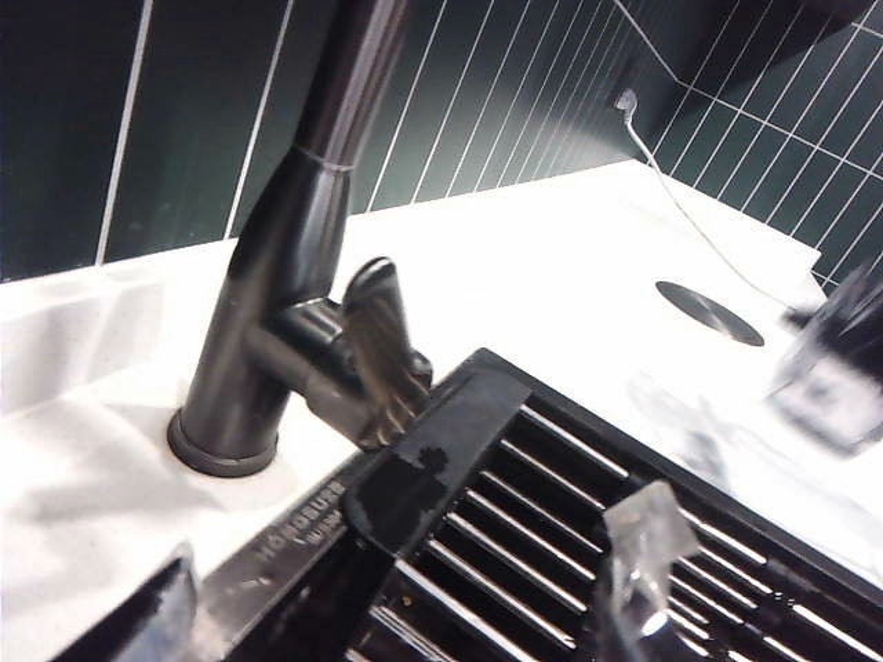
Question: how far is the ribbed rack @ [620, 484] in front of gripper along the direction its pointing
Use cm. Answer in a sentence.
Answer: The approach-axis offset between the TCP and the ribbed rack @ [620, 484] is 26.1 cm.

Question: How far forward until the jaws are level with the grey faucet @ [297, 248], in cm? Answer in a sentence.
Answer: To be level with the grey faucet @ [297, 248], the gripper must still advance 15.2 cm.

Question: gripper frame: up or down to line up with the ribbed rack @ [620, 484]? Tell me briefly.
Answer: It's down in the gripper's frame.

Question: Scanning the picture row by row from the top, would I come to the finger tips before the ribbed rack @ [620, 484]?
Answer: No.

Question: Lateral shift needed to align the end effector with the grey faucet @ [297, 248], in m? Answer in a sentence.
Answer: The left/right gap between the gripper fingers and the grey faucet @ [297, 248] measures 0.050 m to the left.

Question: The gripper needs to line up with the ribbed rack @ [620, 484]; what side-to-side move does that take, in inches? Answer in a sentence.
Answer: Centering the tool tip on the ribbed rack @ [620, 484] calls for a sideways translation of 4.7 in to the right.

